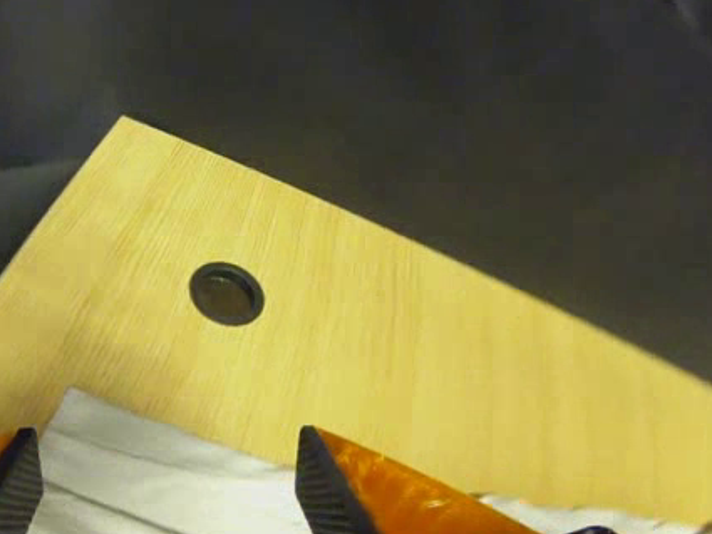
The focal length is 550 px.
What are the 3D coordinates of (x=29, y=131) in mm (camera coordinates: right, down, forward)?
(-275, -135, 384)

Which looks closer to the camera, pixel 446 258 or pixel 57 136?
pixel 57 136

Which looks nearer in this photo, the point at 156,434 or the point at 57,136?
the point at 156,434

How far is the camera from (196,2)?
1.071 ft

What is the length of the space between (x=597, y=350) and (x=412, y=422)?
355 millimetres

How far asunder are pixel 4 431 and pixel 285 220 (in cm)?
33.3

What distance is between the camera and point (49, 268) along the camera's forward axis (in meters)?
0.335

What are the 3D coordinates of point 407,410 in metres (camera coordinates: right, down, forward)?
(0.049, 0.134, 0.435)

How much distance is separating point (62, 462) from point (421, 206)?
39.0 cm

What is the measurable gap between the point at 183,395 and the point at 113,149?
0.270 metres

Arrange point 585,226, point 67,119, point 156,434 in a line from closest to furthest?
point 156,434 < point 67,119 < point 585,226

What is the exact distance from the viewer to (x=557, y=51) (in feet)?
1.180

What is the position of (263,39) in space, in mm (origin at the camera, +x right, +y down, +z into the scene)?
(-58, -190, 359)

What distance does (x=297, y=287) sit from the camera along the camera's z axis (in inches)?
18.03

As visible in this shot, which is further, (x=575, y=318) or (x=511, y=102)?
(x=575, y=318)

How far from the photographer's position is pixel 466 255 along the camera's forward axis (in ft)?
1.860

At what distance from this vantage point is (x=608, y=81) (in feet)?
1.250

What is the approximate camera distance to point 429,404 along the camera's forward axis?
1.485ft

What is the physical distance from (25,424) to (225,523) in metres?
0.142

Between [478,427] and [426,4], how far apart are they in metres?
0.390

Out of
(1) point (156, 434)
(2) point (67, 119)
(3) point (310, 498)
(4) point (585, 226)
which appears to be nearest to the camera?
(3) point (310, 498)

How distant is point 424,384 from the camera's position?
1.527ft

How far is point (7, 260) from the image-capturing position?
47.4 centimetres
